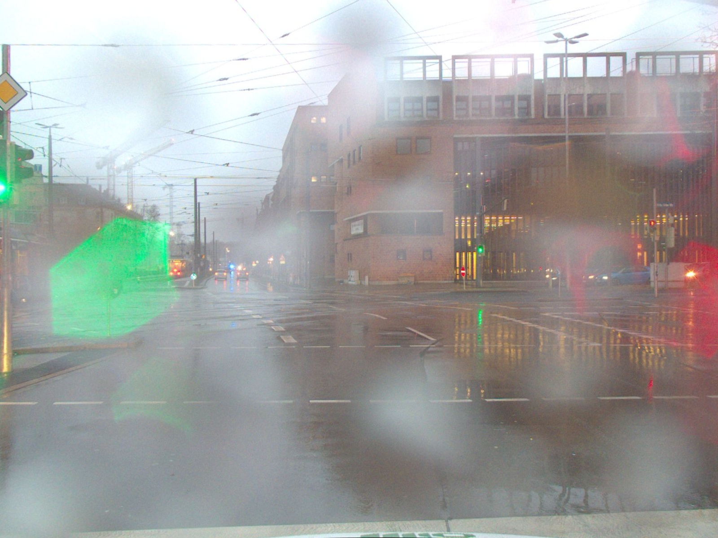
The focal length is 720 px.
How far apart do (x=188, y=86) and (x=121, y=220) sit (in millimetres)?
2266

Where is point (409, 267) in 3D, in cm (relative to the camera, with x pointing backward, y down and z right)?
(-6692, -14, 465)

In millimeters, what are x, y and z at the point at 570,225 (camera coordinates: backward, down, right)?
(-42121, -2421, 12379)

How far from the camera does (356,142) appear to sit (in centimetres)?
7296

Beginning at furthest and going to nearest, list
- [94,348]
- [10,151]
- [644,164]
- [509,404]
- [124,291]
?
[644,164] > [10,151] > [124,291] > [94,348] > [509,404]

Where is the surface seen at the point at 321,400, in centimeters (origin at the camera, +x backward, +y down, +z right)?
(-833, 143, -42)

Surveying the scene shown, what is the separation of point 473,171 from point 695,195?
19.9 metres

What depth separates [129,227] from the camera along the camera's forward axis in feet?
37.5

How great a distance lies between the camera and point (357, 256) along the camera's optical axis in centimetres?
7277

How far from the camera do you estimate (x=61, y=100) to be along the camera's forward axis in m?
11.0

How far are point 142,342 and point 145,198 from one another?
4030 mm

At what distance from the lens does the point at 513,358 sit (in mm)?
42692

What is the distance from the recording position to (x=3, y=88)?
1065 centimetres

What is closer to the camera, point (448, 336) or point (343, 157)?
point (448, 336)

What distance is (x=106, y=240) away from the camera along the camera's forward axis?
37.3 ft

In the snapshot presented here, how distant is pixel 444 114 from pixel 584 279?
3002cm

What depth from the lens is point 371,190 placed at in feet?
220

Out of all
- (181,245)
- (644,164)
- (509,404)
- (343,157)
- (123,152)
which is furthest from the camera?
(343,157)

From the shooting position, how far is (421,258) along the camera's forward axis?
219ft

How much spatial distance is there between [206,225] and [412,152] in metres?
20.5

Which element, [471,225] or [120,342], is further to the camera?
[471,225]

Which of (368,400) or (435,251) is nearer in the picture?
(368,400)

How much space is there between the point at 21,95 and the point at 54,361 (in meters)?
3.97
